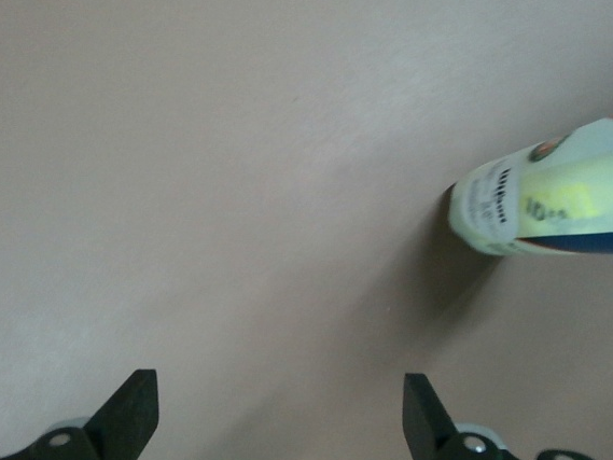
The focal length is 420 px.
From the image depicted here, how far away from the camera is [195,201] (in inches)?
13.04

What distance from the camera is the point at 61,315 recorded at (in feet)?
1.03

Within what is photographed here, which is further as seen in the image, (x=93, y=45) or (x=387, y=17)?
(x=387, y=17)

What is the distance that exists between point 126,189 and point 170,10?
14.9 centimetres

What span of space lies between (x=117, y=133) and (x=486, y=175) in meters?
0.28

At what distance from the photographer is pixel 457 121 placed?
360 millimetres

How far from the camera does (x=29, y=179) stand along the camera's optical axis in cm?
31.8

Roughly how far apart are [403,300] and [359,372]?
70 millimetres

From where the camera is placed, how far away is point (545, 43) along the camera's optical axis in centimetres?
37.4

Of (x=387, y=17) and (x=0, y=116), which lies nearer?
(x=0, y=116)

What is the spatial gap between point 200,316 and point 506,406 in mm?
269

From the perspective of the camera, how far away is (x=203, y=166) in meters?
0.33

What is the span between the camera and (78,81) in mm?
326

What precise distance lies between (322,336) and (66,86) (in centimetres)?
28.1

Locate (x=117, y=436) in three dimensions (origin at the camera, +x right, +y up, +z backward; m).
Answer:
(-0.054, -0.060, -0.118)

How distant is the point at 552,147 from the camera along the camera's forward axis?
24.0 cm

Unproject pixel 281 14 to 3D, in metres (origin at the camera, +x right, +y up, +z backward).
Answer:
(-0.021, 0.178, -0.347)

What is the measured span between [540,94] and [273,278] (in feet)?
0.94

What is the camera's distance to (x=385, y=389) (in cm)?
34.1

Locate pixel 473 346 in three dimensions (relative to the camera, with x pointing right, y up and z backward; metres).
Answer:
(0.142, -0.099, -0.351)

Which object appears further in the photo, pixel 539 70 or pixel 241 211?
pixel 539 70
